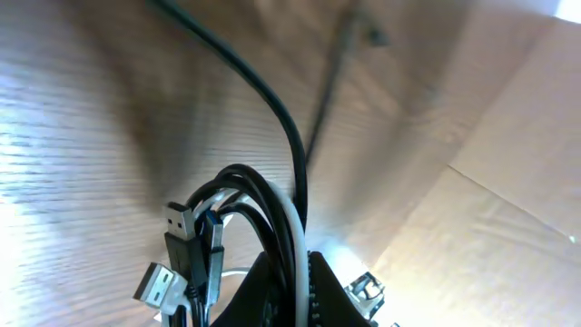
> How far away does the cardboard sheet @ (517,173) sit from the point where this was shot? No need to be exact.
0.72 m
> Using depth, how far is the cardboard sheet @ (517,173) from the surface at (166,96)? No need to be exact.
0.86 m
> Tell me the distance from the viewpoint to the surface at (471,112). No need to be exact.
0.62 m
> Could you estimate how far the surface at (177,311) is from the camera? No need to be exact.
0.13 m
